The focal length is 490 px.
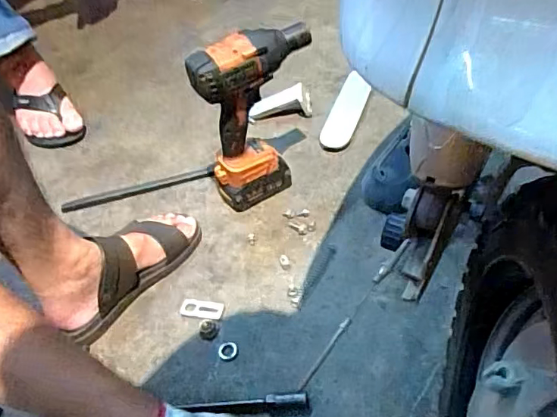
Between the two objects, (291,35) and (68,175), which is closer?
(291,35)

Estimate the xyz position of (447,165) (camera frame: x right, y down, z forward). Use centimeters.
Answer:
(11.0, -2.6, 31.8)

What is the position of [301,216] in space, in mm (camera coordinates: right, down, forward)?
(40, 18, 782)

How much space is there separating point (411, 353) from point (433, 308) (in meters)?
0.075

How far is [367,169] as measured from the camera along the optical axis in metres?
0.828

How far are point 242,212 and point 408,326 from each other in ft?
1.082

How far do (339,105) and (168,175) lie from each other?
345mm

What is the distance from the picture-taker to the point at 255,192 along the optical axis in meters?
0.811

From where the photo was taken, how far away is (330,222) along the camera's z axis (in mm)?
774

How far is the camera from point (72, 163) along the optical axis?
37.87 inches

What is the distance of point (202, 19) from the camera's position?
127.2cm

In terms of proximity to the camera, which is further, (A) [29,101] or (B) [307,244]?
(A) [29,101]

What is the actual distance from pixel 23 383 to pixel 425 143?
1.111ft

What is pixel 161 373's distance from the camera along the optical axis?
0.632 m

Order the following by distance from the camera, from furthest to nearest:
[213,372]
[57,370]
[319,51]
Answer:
[319,51] > [213,372] > [57,370]

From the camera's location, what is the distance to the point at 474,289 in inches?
17.36

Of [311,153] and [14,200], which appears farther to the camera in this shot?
[311,153]

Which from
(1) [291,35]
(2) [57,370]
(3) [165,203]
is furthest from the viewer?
(3) [165,203]

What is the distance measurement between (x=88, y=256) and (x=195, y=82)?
0.259m

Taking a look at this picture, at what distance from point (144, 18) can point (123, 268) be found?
837 mm

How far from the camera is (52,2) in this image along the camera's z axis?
1489mm

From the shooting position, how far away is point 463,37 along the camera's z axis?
9.9 cm

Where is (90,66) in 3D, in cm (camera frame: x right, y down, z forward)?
(-40.6, -29.9, 120.4)
